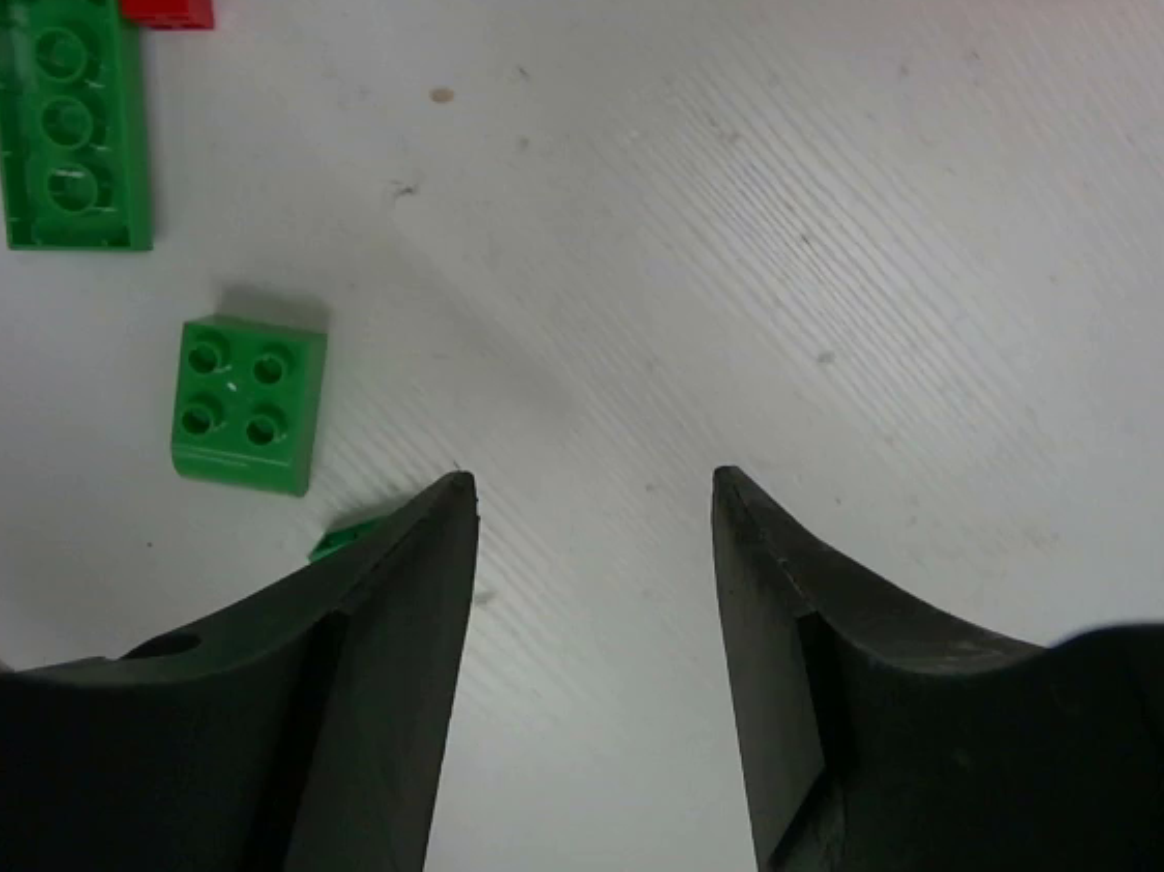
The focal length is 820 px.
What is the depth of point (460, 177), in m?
0.222
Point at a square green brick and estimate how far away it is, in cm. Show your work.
Location: (249, 375)
Edges: (235, 484), (256, 324)
Span in the image = √((256 − 235)² + (484 − 324)²) = 161 px
Real span ≈ 4.3 cm
Depth = focal length × real span ÷ span in the image = 820 × 4.3 ÷ 161 = 21.9 cm
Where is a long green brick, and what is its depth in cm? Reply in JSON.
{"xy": [65, 52], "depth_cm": 20.1}
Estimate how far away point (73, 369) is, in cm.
22.4
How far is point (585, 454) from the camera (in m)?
0.240
